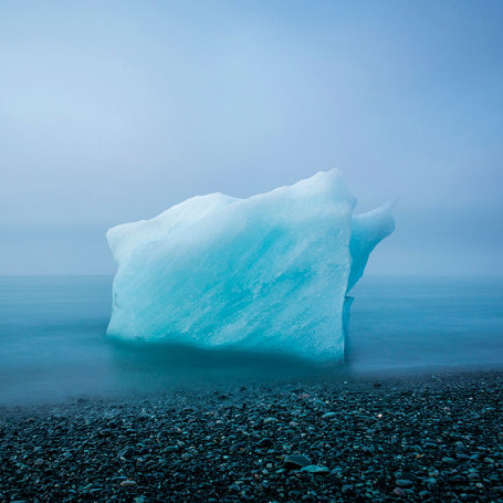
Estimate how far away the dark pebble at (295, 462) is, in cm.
346.1
